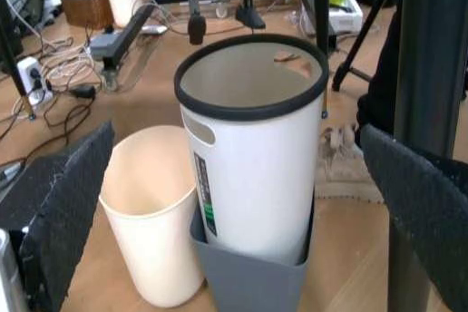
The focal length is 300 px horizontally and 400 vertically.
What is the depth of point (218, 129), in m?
0.37
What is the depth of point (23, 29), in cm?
214.9
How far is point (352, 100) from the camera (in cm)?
112.7
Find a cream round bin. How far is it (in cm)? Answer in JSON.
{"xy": [149, 194], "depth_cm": 72.5}
